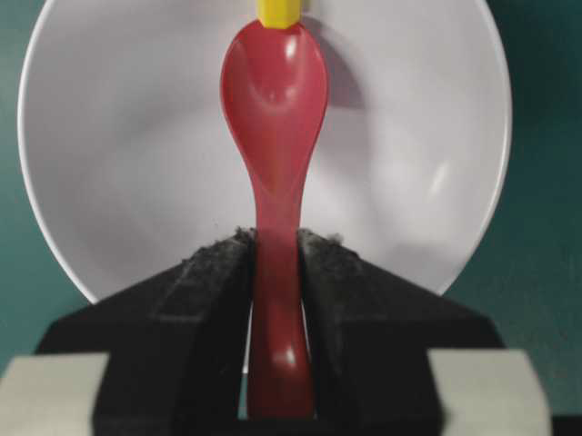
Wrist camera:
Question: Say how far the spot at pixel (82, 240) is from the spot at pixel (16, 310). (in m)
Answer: Somewhere around 0.096 m.

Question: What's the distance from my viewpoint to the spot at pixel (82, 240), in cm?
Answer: It's roughly 20.3 cm from the lens.

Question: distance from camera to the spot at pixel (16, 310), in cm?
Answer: Maybe 27.4 cm.

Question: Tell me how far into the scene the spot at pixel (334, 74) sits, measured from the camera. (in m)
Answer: It's roughly 0.221 m from the lens.

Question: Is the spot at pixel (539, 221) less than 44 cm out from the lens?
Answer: yep

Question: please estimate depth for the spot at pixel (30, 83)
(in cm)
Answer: I'd estimate 18.7 cm.

